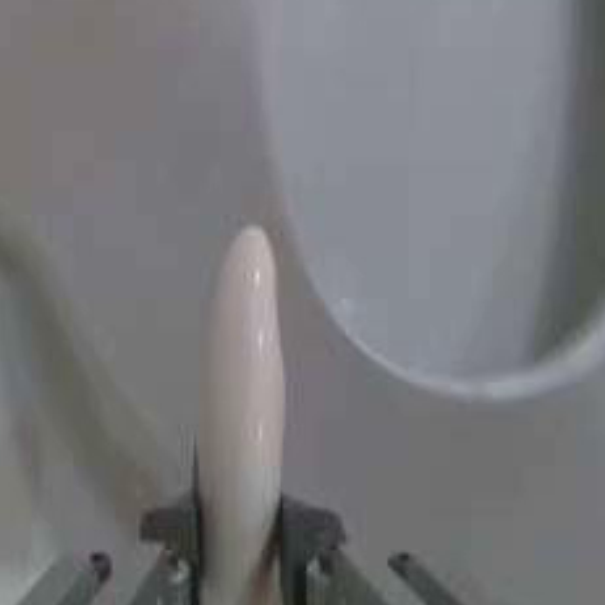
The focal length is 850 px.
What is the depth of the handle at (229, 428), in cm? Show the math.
True size: about 1.9 cm
Edges: (200, 428), (284, 428)
Size in pixels = 284 - 200 = 84 px
Distance from the camera = focal length * true size / size in pixels = 850 * 1.9 / 84 = 19.2 cm
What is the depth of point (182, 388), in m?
0.272
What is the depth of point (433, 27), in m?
0.372
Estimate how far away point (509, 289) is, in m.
0.364
